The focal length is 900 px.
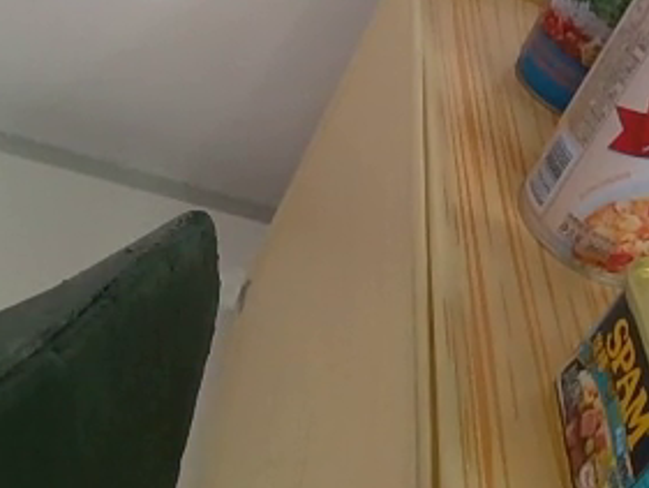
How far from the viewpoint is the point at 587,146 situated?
313mm

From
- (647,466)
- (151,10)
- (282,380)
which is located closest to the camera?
(647,466)

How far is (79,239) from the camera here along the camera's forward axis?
2.174 feet

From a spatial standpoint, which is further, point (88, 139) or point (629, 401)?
point (88, 139)

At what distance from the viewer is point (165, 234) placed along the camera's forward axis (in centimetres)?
13.9

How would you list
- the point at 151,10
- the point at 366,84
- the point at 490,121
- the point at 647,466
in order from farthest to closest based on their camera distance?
the point at 151,10
the point at 366,84
the point at 490,121
the point at 647,466

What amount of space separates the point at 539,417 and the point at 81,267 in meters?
0.442

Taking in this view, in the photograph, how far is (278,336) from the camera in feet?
1.576

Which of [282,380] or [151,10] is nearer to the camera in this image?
[282,380]

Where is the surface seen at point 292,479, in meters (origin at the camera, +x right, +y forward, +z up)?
(-0.010, 0.355, -0.087)

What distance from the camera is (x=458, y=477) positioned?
0.773 ft

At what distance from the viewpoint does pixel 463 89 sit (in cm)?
39.8

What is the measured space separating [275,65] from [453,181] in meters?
0.360

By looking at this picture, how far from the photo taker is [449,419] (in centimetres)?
24.9

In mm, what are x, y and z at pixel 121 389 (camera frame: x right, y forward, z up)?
(-24, 117, -17)

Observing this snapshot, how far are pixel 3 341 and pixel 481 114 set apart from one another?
31.1 cm

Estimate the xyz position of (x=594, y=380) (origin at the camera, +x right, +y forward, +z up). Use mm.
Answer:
(76, 253, -39)

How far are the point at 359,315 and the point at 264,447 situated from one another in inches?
4.41

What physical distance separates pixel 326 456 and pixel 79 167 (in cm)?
45.2

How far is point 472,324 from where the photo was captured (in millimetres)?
282

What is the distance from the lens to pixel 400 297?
0.292 metres

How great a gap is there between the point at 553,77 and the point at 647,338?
210 mm
